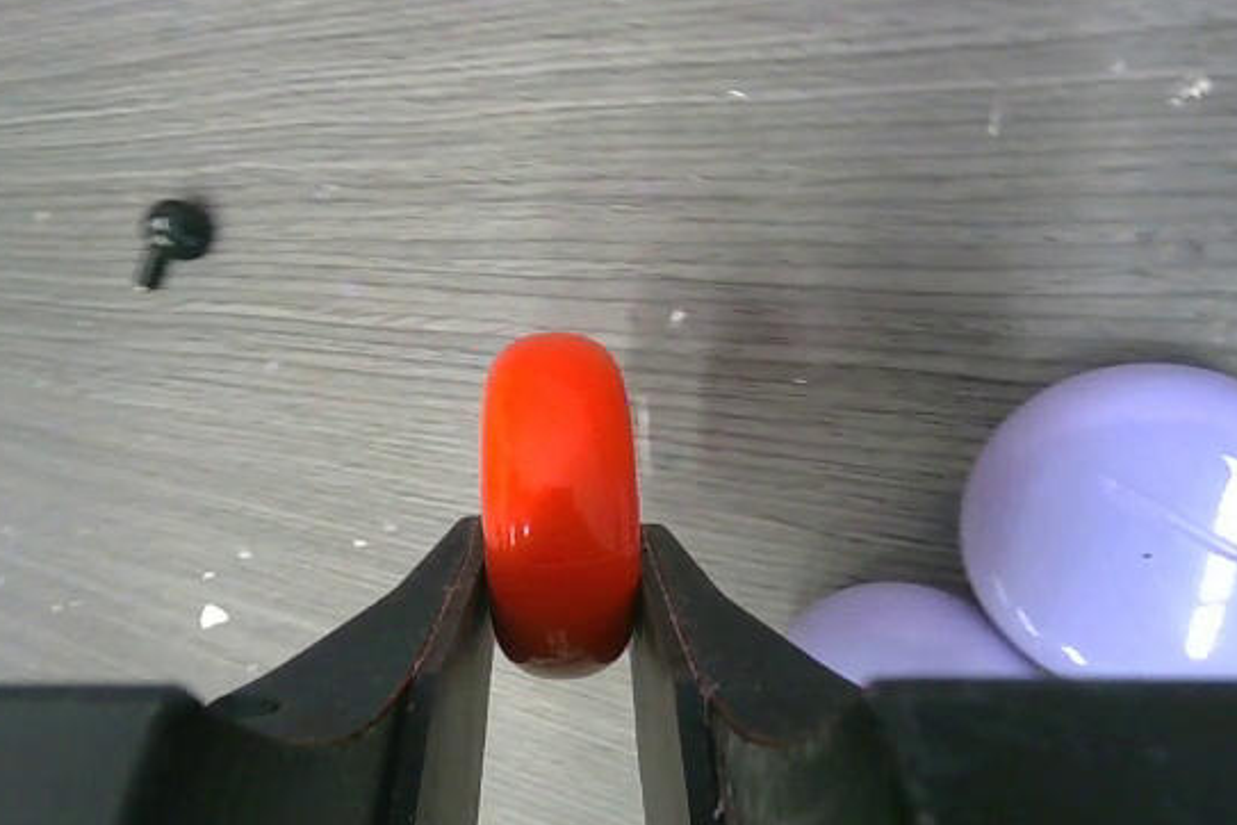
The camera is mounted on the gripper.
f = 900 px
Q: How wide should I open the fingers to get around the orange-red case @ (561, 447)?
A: 2.0 cm
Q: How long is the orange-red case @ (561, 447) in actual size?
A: 4.6 cm
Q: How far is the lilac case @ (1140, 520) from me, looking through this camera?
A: 12.0 cm
